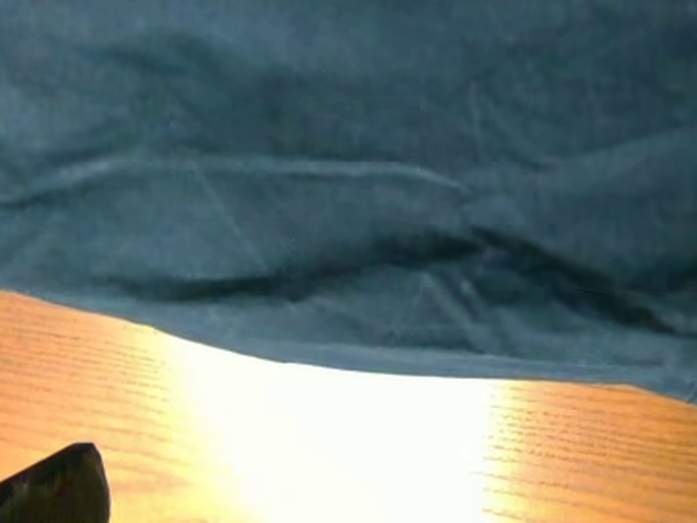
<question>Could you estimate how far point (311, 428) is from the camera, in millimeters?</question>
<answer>258</answer>
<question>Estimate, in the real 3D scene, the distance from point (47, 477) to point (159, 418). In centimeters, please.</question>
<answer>19</answer>
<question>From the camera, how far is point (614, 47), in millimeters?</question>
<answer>173</answer>
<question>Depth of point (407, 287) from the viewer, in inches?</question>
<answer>8</answer>
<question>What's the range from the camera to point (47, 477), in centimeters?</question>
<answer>9</answer>
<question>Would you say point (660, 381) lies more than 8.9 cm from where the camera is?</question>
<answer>yes</answer>
